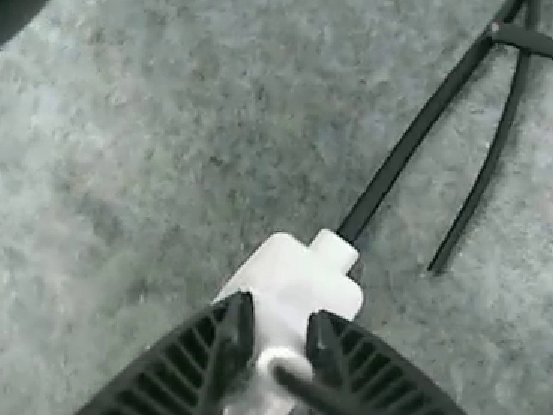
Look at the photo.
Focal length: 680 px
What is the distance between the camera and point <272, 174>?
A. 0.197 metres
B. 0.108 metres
A.
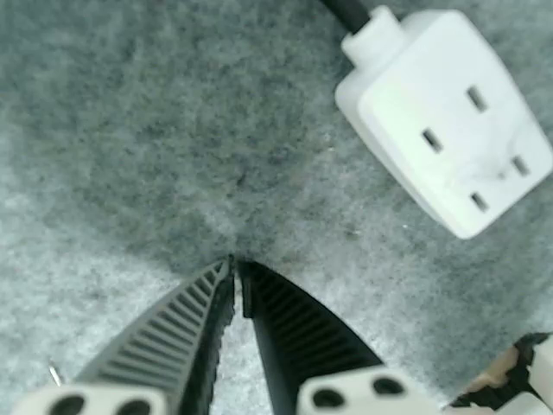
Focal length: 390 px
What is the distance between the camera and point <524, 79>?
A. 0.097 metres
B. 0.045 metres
A.
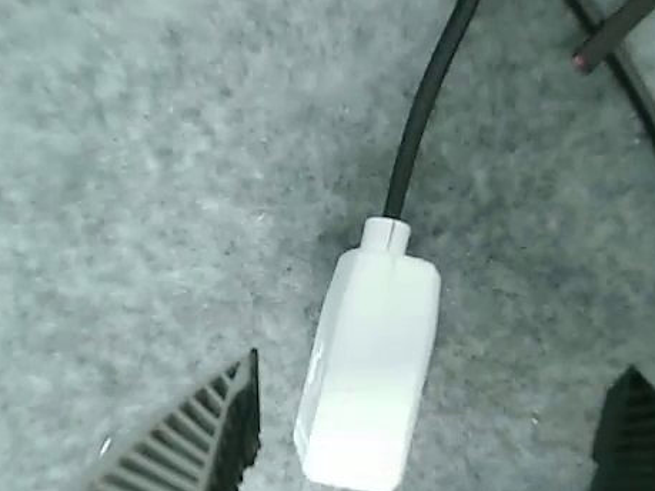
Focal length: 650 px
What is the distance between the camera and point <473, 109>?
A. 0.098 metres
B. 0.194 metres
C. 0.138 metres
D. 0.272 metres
C.
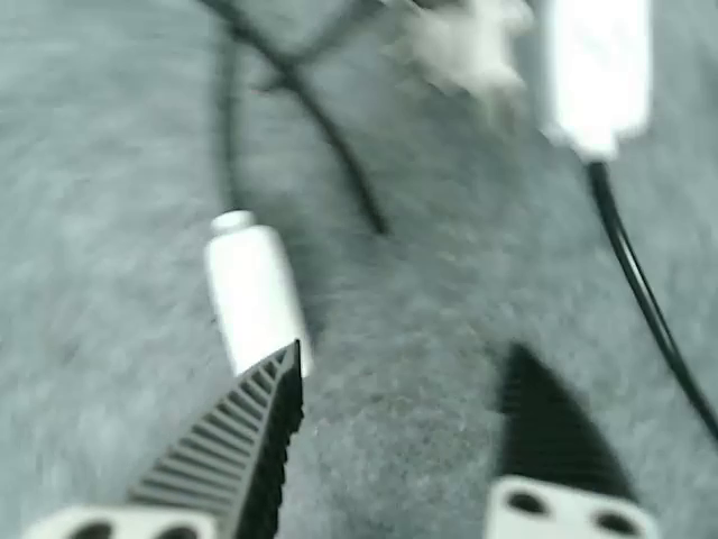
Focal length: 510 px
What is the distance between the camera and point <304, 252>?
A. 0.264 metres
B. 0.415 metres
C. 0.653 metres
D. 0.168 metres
D.
